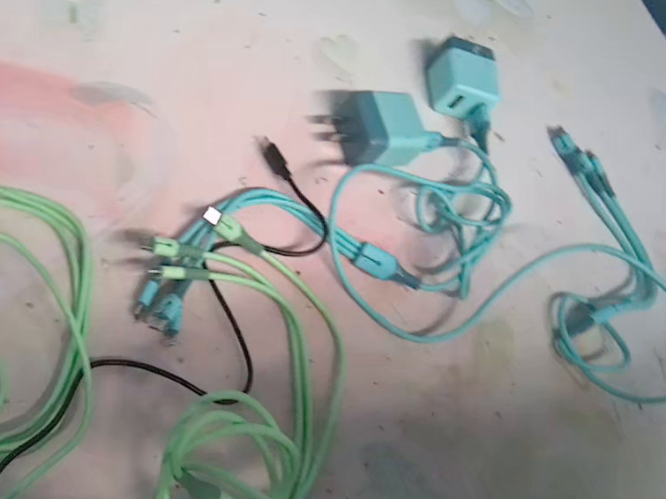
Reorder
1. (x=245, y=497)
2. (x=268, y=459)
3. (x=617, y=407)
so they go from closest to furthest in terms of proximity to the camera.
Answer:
(x=245, y=497) < (x=268, y=459) < (x=617, y=407)

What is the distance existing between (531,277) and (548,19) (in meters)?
0.268

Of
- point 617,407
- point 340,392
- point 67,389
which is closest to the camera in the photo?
point 67,389

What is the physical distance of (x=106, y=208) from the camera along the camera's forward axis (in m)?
0.314

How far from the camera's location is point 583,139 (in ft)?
1.910

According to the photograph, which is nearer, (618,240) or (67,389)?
(67,389)

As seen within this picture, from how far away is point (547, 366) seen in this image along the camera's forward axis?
441mm

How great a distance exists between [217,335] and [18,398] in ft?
0.366

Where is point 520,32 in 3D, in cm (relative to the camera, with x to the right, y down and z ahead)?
(13.9, -16.4, 61.1)

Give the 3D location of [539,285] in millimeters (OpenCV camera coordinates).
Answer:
(128, 28, 474)

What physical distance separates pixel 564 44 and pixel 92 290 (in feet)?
1.626

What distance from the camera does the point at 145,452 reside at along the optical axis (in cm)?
26.5

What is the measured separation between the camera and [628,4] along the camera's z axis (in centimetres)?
72.6

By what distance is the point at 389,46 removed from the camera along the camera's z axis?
0.513 metres

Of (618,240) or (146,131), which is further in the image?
(618,240)

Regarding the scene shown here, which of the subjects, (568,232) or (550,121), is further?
(550,121)

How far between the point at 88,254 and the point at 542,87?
0.424 metres

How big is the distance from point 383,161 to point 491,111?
0.460 ft

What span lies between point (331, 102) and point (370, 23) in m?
0.094

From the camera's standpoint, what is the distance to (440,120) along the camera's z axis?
502mm

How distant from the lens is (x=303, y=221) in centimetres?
38.7

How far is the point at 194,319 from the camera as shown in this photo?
31.3 centimetres

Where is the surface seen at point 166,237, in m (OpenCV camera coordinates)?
(-0.094, -0.006, 0.327)
